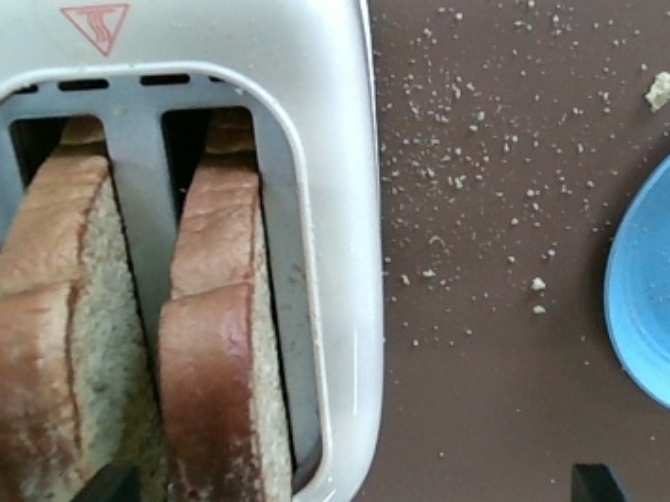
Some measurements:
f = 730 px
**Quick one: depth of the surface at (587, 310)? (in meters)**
About 0.406 meters.

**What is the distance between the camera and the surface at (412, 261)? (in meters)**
About 0.394 meters.

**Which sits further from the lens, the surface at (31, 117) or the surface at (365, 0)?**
The surface at (365, 0).

